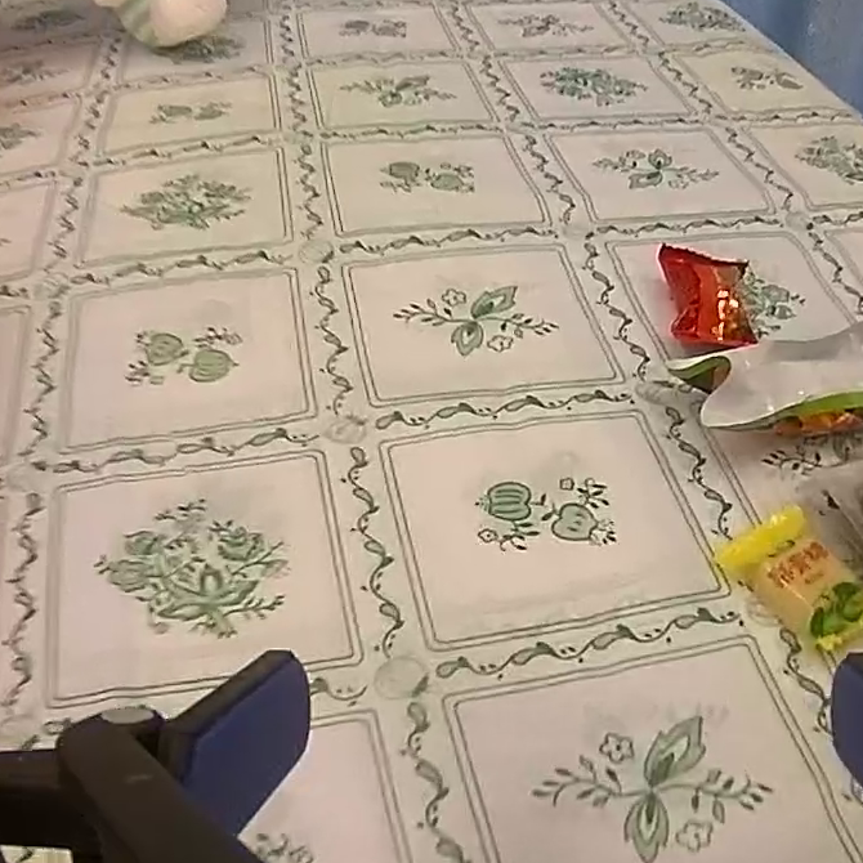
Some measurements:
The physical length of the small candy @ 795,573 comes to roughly four centimetres.
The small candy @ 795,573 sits twenty-five centimetres from the camera.
